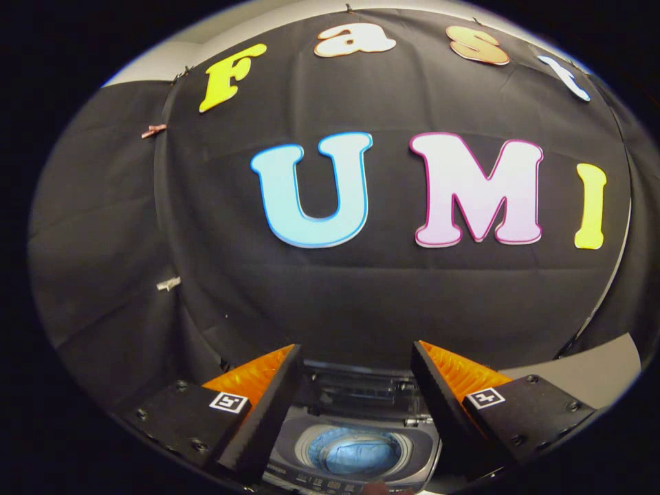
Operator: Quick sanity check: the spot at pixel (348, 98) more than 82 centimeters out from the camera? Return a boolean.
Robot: false
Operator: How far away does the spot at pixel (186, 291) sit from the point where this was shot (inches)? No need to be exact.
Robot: 32 inches
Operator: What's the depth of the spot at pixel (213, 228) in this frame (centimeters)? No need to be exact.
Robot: 71 centimeters
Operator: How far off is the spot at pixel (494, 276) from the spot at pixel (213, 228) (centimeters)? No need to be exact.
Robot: 91 centimeters
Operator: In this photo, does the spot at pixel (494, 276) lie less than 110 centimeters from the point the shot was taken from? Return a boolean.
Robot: true
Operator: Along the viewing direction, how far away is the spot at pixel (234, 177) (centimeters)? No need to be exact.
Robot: 62 centimeters
